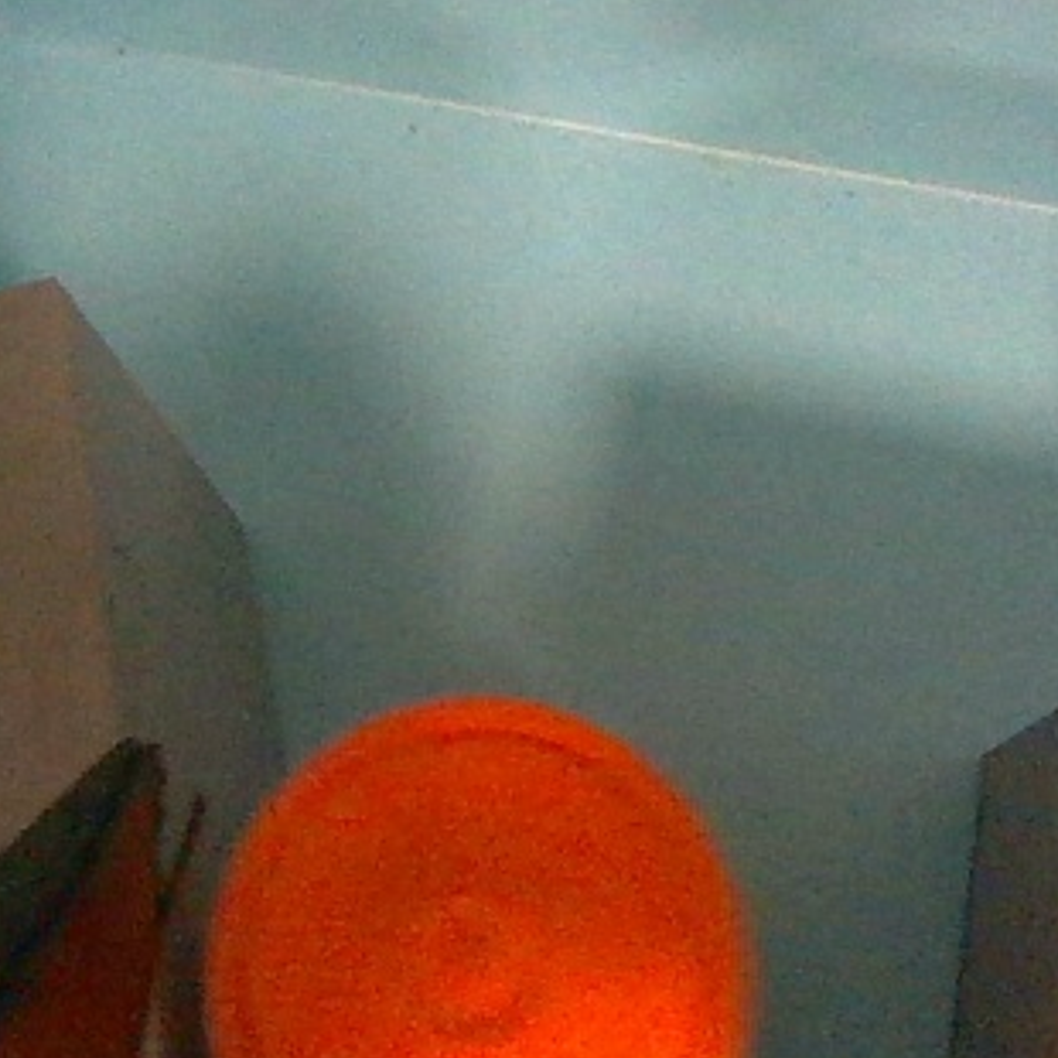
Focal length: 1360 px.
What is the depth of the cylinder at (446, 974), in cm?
11.2
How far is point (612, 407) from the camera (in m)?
0.229
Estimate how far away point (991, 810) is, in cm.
19.0
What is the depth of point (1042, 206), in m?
0.237
